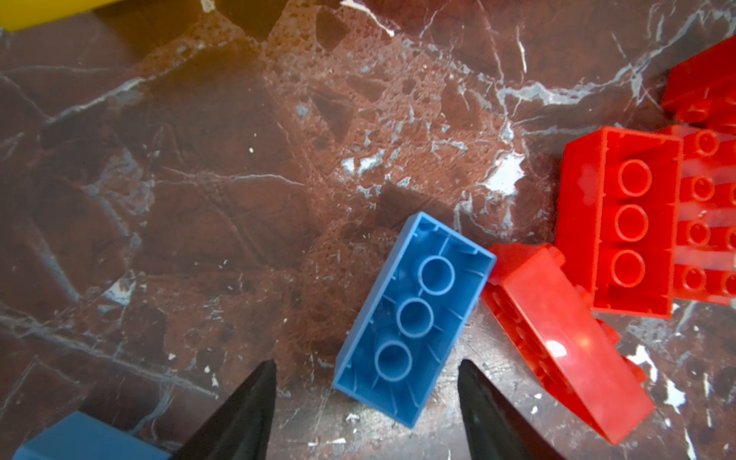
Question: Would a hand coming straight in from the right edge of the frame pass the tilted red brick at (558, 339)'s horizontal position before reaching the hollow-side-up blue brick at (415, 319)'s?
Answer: Yes

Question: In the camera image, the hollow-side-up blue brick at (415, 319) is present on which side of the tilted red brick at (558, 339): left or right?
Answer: Left

